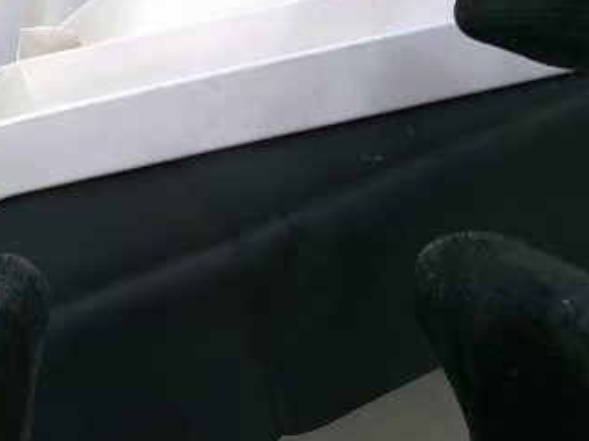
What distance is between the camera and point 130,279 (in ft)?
0.86

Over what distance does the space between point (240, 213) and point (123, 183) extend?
56 millimetres

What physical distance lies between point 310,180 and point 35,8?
0.22m

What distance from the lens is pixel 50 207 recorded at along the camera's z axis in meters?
0.30

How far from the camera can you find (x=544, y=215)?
0.33 m

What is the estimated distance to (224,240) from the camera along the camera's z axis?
27.3cm

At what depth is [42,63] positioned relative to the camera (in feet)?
1.04

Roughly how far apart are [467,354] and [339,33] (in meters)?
0.26

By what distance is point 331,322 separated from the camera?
29.9cm

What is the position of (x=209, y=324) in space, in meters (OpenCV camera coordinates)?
(-0.031, 0.038, 0.271)

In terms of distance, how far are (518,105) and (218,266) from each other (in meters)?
0.15

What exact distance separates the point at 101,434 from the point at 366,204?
130 millimetres

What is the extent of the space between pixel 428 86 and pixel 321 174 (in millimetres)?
62

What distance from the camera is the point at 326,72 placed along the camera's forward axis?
303mm

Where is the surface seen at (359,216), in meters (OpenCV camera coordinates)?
(0.024, -0.001, 0.286)

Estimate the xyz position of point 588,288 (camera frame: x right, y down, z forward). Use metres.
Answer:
(0.030, 0.007, 0.083)

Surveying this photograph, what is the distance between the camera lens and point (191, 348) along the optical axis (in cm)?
27.1

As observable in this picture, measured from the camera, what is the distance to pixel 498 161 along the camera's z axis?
307 millimetres
